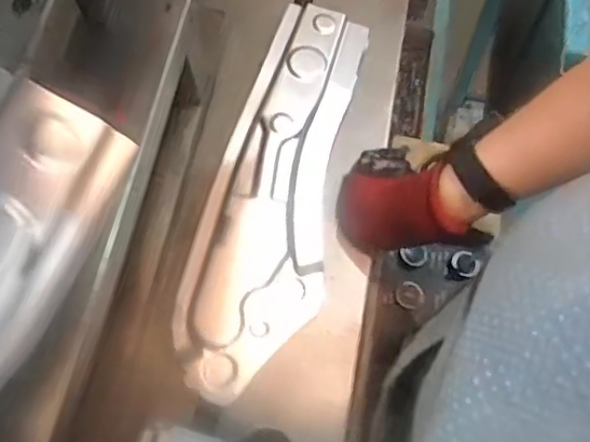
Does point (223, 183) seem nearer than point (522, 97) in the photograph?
Yes

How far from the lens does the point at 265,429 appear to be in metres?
0.546

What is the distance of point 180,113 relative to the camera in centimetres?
63.4

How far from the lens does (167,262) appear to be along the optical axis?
595 millimetres

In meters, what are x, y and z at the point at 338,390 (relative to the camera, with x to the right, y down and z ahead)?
(0.040, 0.158, 0.562)

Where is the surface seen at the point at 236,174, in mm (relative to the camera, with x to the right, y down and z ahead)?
(-59, -48, 618)

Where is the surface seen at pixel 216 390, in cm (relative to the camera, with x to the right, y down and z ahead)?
(-7.0, 15.2, 54.2)

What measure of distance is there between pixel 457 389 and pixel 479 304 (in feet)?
0.150

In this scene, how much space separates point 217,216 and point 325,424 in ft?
0.728

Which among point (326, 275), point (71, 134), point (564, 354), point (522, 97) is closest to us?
point (564, 354)

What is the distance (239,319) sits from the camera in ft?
1.847

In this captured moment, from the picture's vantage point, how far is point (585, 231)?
0.256 meters

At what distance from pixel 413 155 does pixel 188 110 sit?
27.0 cm

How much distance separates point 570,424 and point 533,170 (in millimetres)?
271

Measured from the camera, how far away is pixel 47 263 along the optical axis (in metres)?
0.307

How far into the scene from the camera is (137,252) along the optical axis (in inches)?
22.75

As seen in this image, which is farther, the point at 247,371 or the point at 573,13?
the point at 573,13

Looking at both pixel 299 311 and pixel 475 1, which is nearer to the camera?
pixel 299 311

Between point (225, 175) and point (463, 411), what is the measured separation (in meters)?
0.402

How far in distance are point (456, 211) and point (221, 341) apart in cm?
24.0

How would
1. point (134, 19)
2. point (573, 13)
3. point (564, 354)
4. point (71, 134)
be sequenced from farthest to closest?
point (573, 13) > point (134, 19) > point (71, 134) > point (564, 354)

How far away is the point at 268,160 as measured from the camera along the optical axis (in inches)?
24.56

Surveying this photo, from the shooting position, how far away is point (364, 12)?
0.770m
